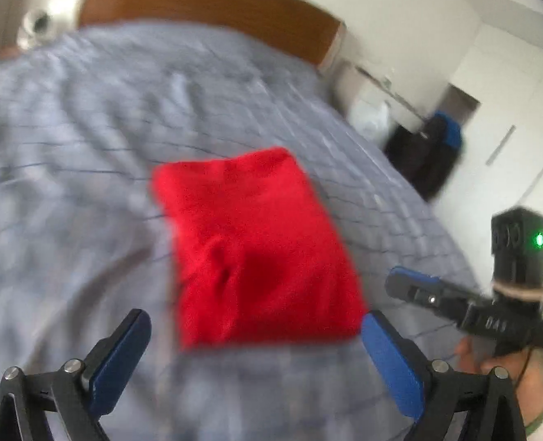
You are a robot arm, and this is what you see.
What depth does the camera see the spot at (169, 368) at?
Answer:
5.7 inches
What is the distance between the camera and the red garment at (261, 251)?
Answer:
8.5 inches
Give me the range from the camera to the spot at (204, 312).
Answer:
6.9 inches
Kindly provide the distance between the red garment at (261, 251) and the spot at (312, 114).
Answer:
30.2 inches
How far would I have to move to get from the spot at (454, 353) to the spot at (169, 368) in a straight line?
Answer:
16.0 inches
